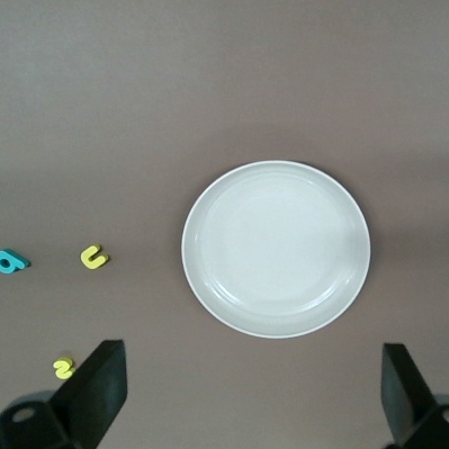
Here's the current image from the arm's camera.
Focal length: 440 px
gap between jaw tips and the beige plate near [276, 248] (cm)? Answer in JSON.

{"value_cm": 31}

